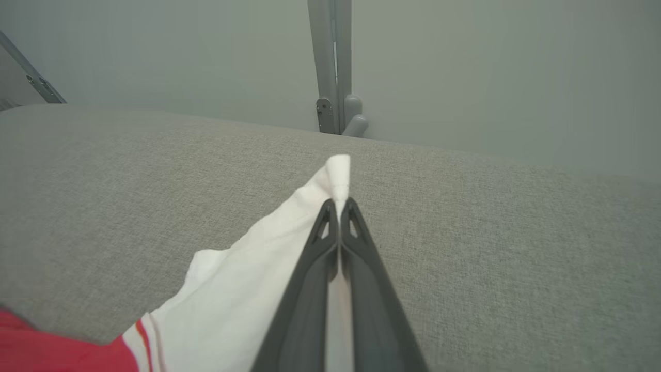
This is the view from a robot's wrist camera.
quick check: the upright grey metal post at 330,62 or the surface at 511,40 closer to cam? surface at 511,40
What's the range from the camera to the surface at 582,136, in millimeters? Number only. 462
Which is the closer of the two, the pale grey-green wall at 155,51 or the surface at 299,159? surface at 299,159
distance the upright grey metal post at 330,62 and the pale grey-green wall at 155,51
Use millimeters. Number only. 426
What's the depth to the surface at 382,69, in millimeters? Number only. 491
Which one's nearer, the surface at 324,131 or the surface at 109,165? surface at 109,165
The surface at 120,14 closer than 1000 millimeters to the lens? yes
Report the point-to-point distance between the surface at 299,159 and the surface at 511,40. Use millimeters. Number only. 397
